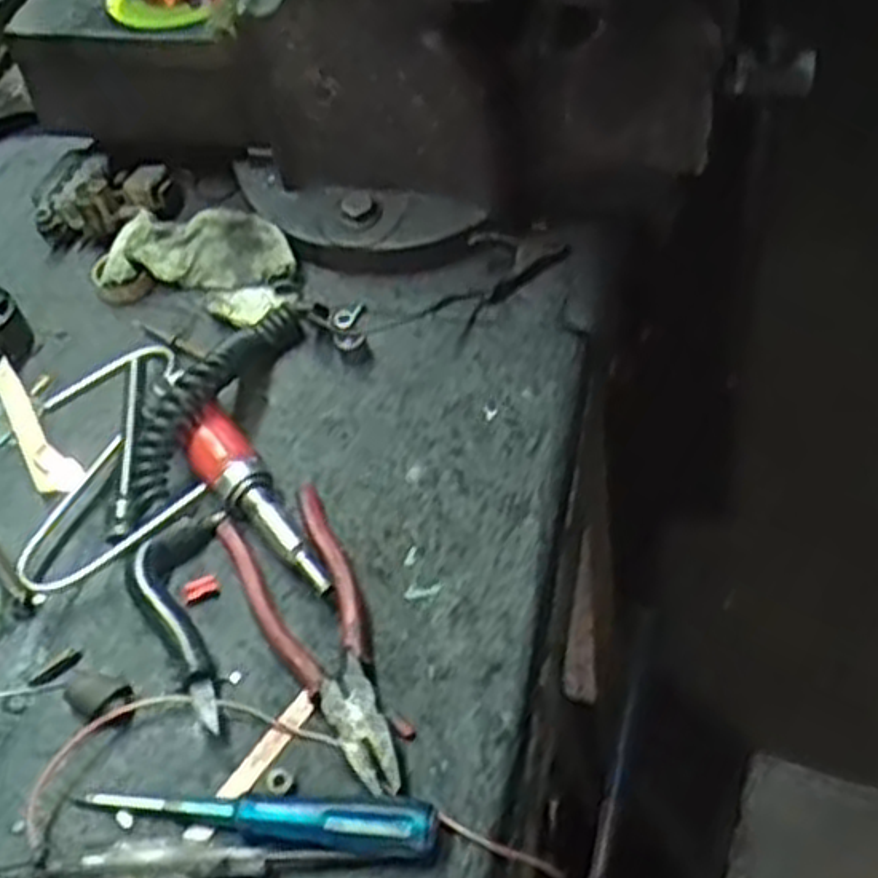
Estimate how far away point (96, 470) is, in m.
0.695
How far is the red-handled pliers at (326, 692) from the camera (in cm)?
63.4
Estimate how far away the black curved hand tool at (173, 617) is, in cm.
64.5
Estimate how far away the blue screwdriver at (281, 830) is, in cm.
57.0
